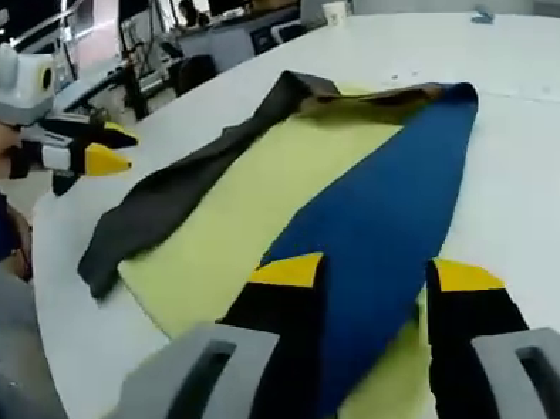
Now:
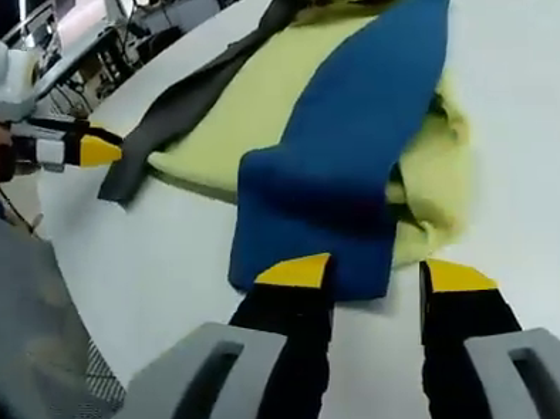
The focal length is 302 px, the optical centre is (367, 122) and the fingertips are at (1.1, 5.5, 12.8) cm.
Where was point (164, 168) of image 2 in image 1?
[132, 285]
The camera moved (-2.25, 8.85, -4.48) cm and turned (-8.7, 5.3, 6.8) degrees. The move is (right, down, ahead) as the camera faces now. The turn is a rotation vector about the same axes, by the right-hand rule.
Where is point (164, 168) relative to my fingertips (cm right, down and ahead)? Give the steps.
Same point in image 1: (132, 285)
Lens distortion: too large to triangulate
Depth: about 20.8 cm
Right of the camera: about -17.0 cm
Down from the camera: about 3.8 cm
Offset = (right, down, depth) - fingertips = (-17.0, 3.8, 20.8) - (1.1, 5.5, 12.8) = (-18.1, -1.7, 8.0) cm
Between the fingers? no
